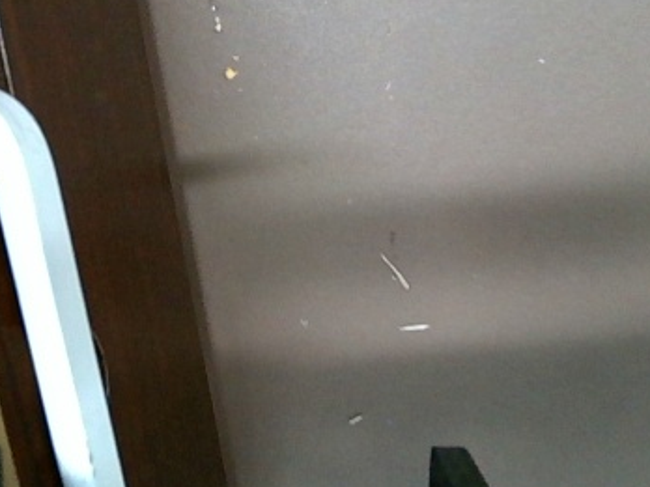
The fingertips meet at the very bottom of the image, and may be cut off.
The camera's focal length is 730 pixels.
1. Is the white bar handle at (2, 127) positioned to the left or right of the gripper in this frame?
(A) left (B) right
A
